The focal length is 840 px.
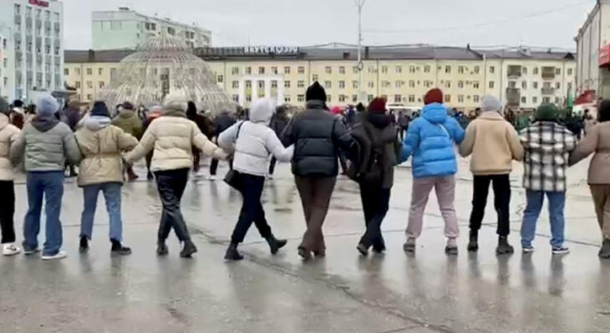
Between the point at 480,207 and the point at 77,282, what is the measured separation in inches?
172

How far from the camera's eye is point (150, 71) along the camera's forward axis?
46.0m

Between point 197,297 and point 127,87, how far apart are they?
39309 mm

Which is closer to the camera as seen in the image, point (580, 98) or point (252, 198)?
point (252, 198)

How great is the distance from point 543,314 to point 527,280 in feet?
4.10

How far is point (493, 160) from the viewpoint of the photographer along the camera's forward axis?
911 centimetres

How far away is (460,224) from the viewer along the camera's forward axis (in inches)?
455

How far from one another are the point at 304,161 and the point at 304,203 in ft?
1.74

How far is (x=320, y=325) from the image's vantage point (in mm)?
6313

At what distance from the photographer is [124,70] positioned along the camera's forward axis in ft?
149

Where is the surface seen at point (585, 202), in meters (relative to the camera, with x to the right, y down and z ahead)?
(4.85, 0.62, 14.36)

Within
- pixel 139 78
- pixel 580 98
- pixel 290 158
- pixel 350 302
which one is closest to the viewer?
pixel 350 302

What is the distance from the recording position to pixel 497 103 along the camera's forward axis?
9406 millimetres

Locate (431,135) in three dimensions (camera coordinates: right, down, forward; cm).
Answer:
(139, -34, 921)

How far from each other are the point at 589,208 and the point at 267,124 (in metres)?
6.56

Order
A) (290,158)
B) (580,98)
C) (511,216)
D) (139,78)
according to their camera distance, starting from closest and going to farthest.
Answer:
(290,158) → (511,216) → (139,78) → (580,98)

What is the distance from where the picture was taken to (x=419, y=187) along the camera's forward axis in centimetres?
928

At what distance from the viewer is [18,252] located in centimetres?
925

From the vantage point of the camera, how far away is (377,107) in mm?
9165

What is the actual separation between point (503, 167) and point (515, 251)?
1.00m

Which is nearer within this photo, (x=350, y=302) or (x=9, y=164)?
(x=350, y=302)

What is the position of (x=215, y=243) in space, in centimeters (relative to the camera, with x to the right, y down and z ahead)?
(-106, 91, 1001)

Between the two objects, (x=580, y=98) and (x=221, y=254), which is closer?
(x=221, y=254)
